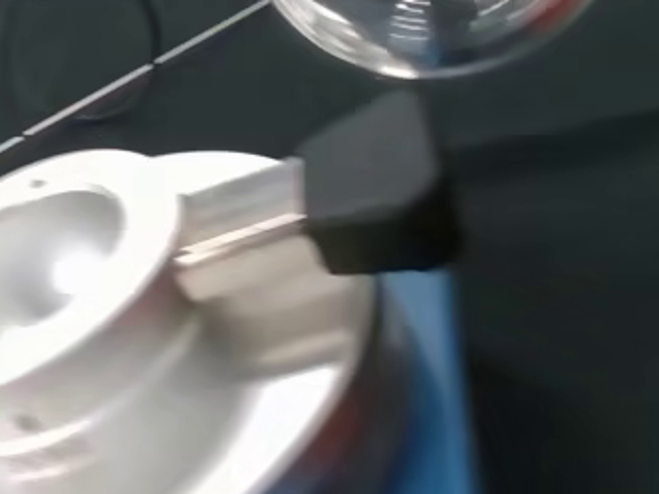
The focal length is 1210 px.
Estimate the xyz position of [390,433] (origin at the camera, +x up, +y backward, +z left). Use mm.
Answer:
(-40, -263, -13)

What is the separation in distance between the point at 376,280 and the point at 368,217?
0.037m

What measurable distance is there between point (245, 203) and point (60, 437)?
62 mm

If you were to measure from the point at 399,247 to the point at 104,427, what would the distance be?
0.071 meters

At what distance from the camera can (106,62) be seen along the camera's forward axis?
60.6 centimetres

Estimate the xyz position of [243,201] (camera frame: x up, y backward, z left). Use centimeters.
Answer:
(1.0, -25.7, 1.8)

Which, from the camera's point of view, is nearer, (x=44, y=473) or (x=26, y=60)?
(x=44, y=473)

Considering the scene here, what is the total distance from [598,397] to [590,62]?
165mm

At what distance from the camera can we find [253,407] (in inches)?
9.66

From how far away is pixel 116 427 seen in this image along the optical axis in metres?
0.247

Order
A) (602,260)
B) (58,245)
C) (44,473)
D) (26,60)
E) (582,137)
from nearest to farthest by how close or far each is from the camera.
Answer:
(44,473) < (58,245) < (602,260) < (582,137) < (26,60)

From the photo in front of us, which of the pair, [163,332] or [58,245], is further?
[58,245]

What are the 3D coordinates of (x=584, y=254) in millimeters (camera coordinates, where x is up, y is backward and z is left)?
(-2, -382, -78)

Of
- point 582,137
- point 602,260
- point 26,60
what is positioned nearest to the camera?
point 602,260

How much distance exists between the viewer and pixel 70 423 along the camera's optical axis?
9.57 inches

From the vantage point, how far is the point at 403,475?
26.5cm

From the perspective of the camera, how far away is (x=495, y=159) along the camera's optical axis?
0.435 m

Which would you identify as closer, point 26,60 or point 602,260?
point 602,260

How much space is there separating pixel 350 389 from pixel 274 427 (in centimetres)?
1.7

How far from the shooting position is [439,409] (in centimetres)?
27.9

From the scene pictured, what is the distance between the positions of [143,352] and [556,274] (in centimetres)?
17.2

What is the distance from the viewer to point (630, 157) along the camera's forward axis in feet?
1.345

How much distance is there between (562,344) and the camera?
1.174 feet
